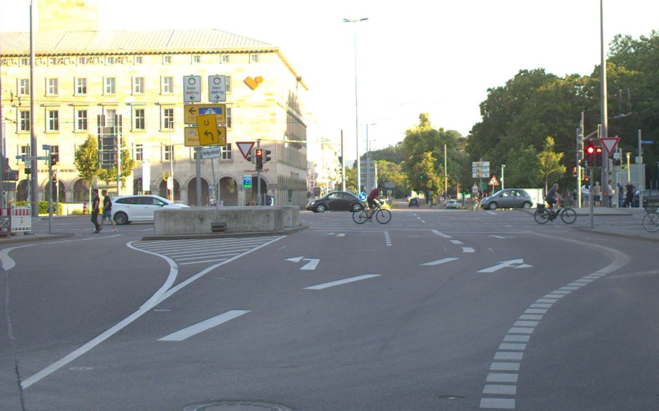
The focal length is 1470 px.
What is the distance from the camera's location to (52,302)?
1915 cm

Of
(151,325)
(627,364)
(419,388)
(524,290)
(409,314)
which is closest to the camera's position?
(419,388)

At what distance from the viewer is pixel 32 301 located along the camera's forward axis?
765 inches

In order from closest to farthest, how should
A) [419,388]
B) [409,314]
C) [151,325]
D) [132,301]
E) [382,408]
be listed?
[382,408] → [419,388] → [151,325] → [409,314] → [132,301]

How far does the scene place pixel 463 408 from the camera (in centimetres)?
1073

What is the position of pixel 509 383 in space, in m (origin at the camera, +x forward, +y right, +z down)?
(12.06, 1.48, 1.46)

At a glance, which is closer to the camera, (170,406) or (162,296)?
(170,406)

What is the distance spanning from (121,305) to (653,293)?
7506 millimetres

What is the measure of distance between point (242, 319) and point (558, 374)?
16.6ft

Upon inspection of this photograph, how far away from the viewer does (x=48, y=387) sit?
11641 mm

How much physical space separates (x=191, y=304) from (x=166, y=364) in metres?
5.20

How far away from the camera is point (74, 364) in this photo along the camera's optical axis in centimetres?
1302

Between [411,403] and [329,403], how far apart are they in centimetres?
62

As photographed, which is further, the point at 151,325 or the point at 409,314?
the point at 409,314

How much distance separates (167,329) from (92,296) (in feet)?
13.5

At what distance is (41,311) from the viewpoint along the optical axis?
17913 mm

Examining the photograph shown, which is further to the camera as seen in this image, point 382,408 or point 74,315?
point 74,315

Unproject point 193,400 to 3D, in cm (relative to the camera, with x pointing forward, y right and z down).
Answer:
(1112, -103, 147)

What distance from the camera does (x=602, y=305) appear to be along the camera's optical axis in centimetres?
1864

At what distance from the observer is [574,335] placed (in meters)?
15.5

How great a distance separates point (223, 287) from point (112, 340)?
6.01m

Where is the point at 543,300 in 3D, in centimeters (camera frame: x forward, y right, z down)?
(1920, 280, 124)

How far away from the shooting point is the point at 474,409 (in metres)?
10.7
